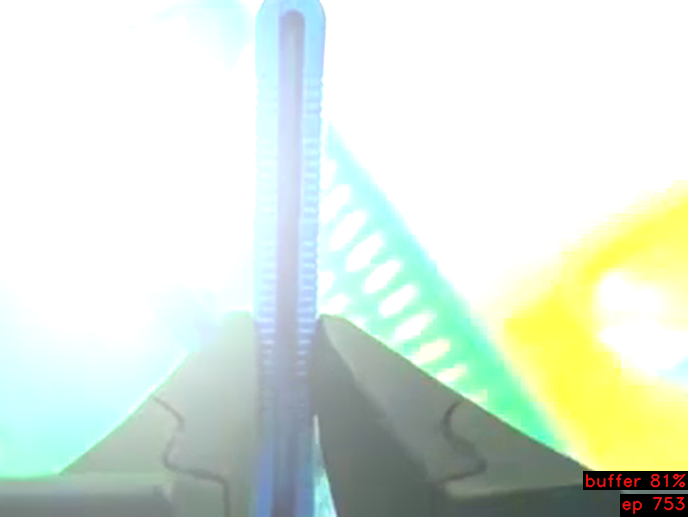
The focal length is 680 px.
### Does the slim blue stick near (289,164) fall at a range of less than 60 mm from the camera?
Nope.

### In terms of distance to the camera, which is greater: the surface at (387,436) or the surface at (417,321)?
Comparing how far the surface at (387,436) and the surface at (417,321) are from the camera, the farther is the surface at (417,321).

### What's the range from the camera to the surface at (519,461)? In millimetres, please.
The distance from the camera to the surface at (519,461) is 66 mm.

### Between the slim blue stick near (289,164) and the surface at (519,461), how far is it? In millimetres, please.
A straight line from the surface at (519,461) to the slim blue stick near (289,164) would be 51 mm long.

